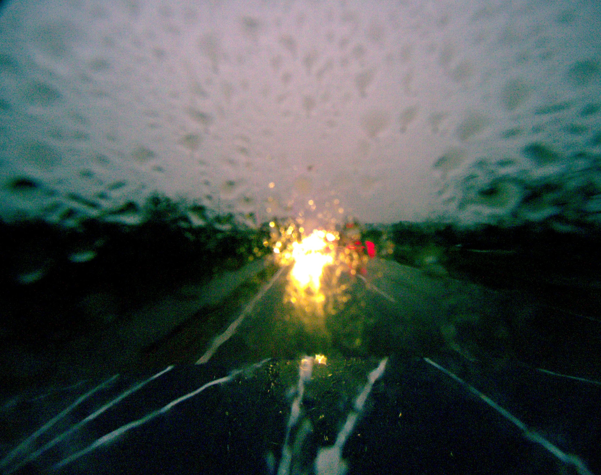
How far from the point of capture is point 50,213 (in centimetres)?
7790

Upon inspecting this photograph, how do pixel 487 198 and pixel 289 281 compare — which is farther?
pixel 487 198

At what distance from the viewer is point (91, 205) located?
47103mm

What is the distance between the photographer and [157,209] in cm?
6857

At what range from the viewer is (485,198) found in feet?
54.3

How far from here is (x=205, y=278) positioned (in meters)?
11.2

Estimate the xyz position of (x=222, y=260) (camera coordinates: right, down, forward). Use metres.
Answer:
(-5.69, 1.68, 17.06)

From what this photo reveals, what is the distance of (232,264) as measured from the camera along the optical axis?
56.9 feet

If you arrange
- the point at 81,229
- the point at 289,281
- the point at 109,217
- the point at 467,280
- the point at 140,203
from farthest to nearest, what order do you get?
the point at 140,203 > the point at 109,217 > the point at 81,229 > the point at 467,280 > the point at 289,281

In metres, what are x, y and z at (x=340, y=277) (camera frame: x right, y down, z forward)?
(1.69, 1.68, 9.42)

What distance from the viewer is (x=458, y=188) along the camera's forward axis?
1576cm

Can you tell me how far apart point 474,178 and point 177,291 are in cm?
1902

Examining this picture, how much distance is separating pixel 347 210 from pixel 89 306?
8.45 m

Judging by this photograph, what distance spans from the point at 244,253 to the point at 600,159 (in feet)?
80.4

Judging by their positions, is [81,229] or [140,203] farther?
[140,203]

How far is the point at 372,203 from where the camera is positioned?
235cm

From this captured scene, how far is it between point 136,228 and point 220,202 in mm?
17338

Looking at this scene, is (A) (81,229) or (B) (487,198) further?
(A) (81,229)

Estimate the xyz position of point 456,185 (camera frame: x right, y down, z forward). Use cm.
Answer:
(1121, -371, 1619)

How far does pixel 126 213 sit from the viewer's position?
56.7 meters

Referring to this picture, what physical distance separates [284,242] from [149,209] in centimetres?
4485

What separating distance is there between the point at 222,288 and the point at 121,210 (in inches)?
2372

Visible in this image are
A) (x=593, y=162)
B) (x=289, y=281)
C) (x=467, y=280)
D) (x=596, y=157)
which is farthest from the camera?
(x=593, y=162)
